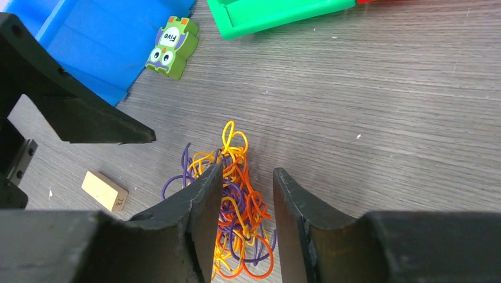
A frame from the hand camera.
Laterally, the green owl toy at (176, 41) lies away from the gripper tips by 8.5 centimetres to the left.
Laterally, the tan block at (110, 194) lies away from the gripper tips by 16.4 centimetres to the left.
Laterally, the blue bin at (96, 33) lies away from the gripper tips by 16.7 centimetres to the left.
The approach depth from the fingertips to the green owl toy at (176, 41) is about 19.4 centimetres.
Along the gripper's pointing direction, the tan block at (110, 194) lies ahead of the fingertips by 6.0 centimetres.
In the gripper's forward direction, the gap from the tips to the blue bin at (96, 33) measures 18.4 centimetres.
